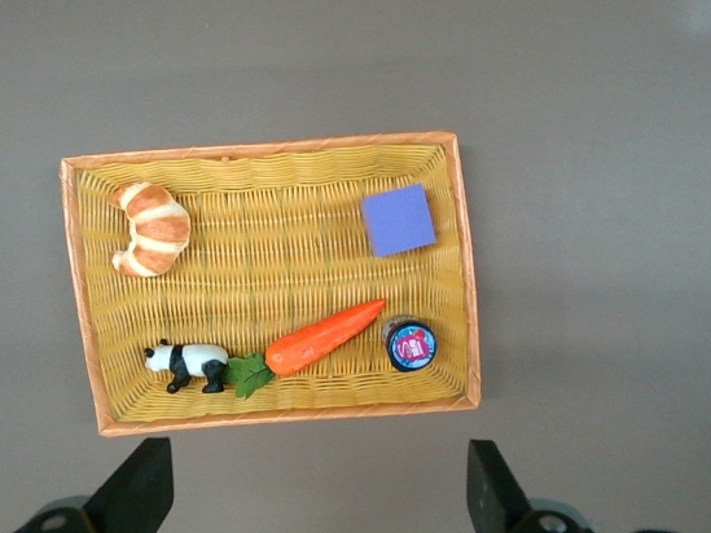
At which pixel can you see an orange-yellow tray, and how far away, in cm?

(x=87, y=300), 50.5 cm

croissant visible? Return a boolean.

True

